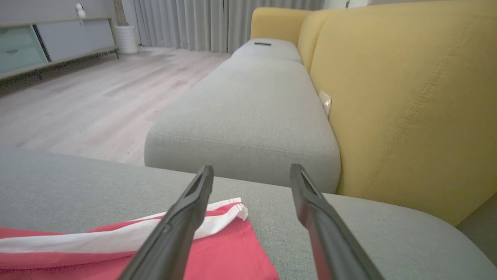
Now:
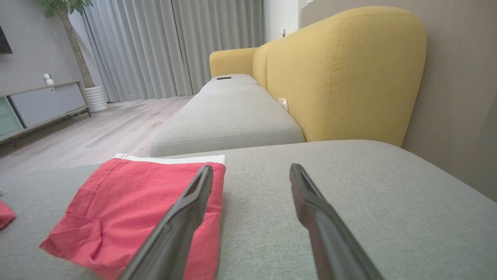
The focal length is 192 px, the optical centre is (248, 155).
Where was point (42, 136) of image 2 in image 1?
[67, 72]
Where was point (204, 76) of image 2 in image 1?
[243, 33]
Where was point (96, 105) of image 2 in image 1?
[126, 46]
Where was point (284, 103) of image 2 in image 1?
[326, 104]
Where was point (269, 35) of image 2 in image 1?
[328, 0]
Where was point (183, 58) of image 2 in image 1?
[224, 8]
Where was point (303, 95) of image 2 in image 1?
[357, 110]
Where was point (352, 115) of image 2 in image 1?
[424, 168]
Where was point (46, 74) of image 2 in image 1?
[79, 4]
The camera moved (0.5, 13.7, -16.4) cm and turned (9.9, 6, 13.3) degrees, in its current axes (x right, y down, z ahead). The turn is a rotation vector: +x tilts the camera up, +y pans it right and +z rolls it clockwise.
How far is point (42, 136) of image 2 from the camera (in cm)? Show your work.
Match in image 1: (67, 72)
Lens distortion: too large to triangulate
Estimated depth ≈ 197.7 cm
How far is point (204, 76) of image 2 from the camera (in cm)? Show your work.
Match in image 1: (243, 33)
Lens distortion: small
Corrected for the turn = (243, 33) rotated by (-9.9, -6, -13.3) degrees = (202, 80)
Parallax in y = 80 - 76 = 4 px, too small to triangulate
Estimated depth ≈ 352.0 cm
